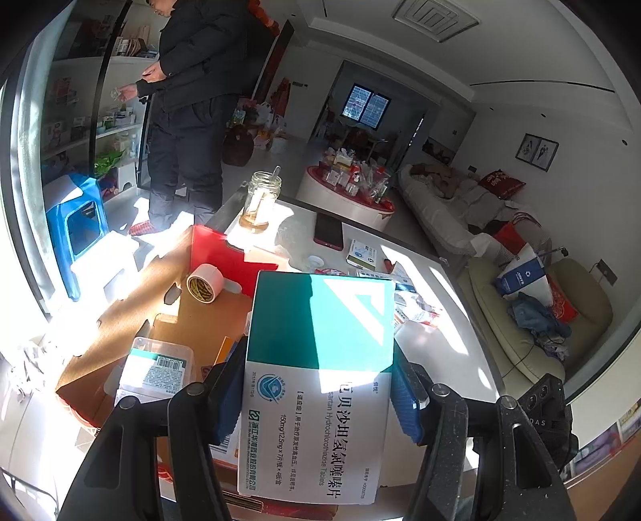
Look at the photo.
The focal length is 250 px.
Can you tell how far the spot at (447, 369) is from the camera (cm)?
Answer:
40 centimeters.
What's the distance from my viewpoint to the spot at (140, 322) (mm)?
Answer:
242 millimeters.
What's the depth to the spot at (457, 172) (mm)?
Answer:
3271 millimeters.
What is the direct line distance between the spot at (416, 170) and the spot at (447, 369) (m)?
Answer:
3.85 meters.
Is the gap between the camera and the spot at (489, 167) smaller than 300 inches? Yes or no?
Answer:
Yes.
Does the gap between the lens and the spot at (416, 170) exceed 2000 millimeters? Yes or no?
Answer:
Yes.
